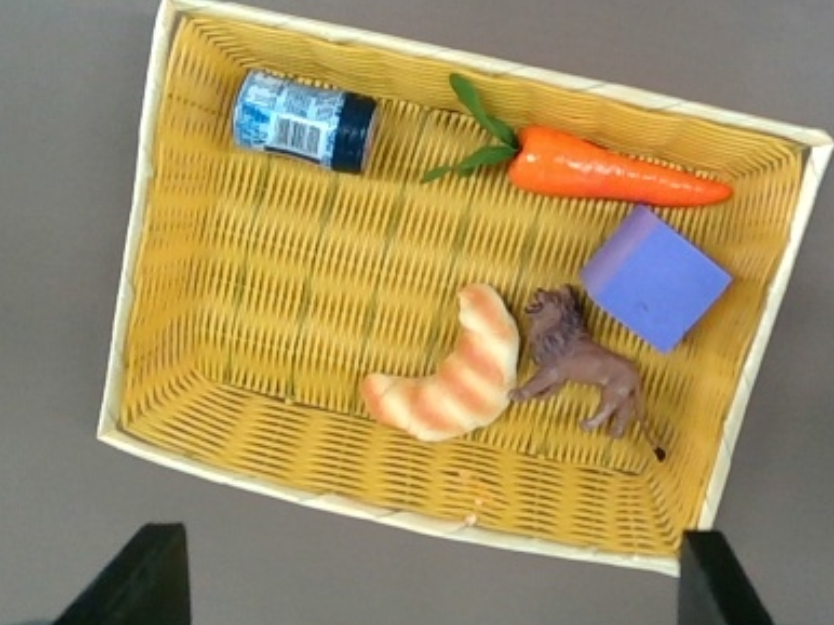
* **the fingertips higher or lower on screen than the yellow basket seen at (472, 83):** lower
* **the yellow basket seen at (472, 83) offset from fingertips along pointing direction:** 26.3 centimetres
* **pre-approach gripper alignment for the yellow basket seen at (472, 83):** right: 0.1 centimetres, up: 10.9 centimetres
